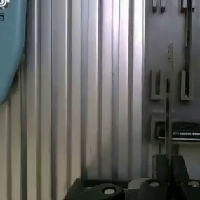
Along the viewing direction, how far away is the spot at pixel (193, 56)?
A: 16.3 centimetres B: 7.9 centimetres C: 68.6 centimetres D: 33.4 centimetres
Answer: D
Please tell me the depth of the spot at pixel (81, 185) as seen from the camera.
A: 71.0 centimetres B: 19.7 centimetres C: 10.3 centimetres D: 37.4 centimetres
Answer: D
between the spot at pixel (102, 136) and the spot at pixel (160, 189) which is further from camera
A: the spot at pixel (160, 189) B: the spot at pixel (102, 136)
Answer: B
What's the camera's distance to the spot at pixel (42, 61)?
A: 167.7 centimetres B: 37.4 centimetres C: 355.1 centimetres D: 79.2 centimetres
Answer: B
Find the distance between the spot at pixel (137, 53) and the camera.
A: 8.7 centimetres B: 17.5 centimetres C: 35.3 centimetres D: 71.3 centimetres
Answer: C
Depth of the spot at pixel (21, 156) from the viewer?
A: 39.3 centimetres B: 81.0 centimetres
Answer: A
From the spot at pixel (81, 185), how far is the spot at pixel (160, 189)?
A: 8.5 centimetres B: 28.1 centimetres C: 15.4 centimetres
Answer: B
